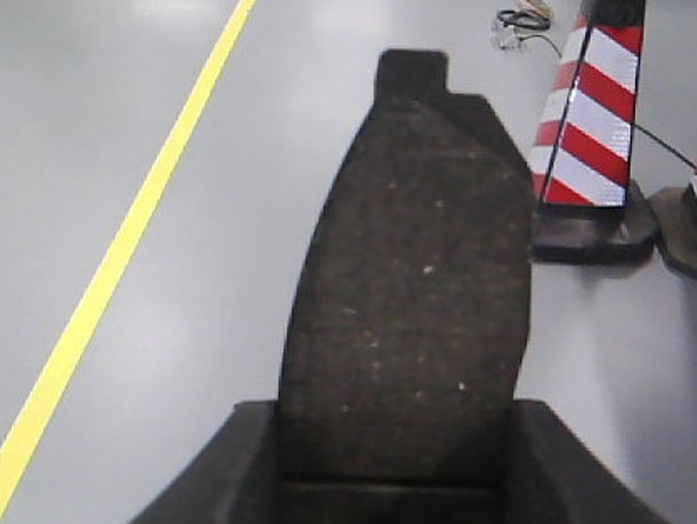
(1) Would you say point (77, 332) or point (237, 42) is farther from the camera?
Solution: Measured from the camera, the farther of point (77, 332) and point (237, 42) is point (237, 42).
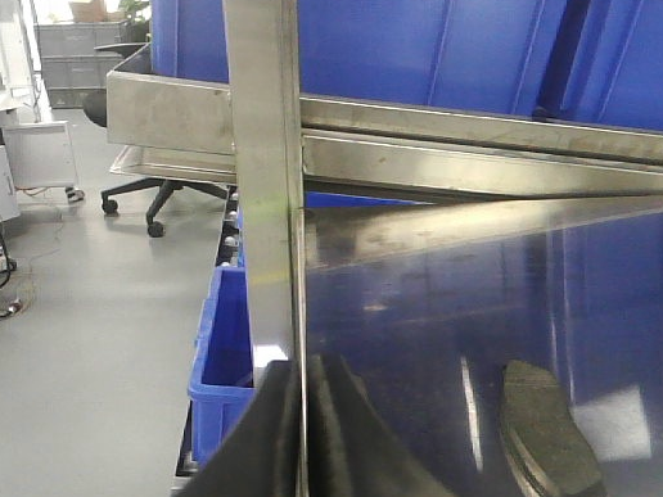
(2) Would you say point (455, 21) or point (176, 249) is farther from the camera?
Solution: Measured from the camera, the farther of point (455, 21) and point (176, 249) is point (176, 249).
